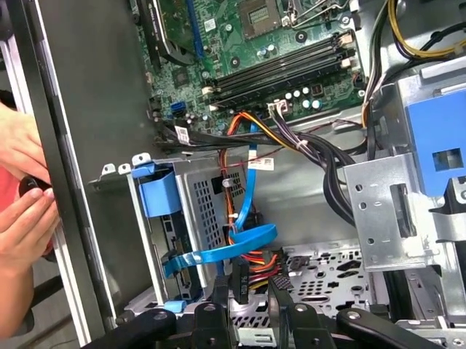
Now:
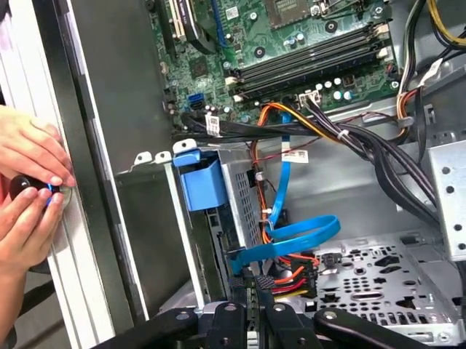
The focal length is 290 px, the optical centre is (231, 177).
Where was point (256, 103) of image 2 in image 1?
[231, 111]
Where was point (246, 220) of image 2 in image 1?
[204, 225]
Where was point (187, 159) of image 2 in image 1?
[142, 171]
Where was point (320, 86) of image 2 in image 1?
[289, 95]
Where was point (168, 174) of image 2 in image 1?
[130, 183]
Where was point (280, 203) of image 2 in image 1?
[247, 208]
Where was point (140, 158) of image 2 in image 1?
[106, 169]
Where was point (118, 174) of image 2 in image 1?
[89, 182]
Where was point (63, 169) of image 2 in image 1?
hidden
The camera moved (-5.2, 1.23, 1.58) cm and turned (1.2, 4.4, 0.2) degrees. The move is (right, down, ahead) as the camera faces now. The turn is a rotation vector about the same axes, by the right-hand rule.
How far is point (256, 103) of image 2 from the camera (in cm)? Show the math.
Same point in image 1: (231, 111)
Lens distortion: small
Without the rotation = (231, 111) rotated by (-1.2, -4.4, -0.2) degrees = (209, 117)
Shift in x = 209 − 256 = -47 px
Pixels from centre = 209 − 231 = -22 px
Depth = (focal length × move right − pixels from centre × move ahead) / shift = (290 × (-5.2) − (-22) × 1.58) / (-47) = (-1508 − (-34.76)) / (-47) = -1473.24 / (-47) = 31.3 cm
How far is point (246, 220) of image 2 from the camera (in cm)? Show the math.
Same point in image 1: (204, 225)
Lens distortion: small
Without the rotation = (204, 225) rotated by (-1.2, -4.4, -0.2) degrees = (181, 232)
Shift in x = 181 − 246 = -65 px
Pixels from centre = 181 − 231 = -50 px
Depth = (focal length × move right − pixels from centre × move ahead) / shift = (290 × (-5.2) − (-50) × 1.58) / (-65) = (-1508 − (-79)) / (-65) = -1429 / (-65) = 22.0 cm
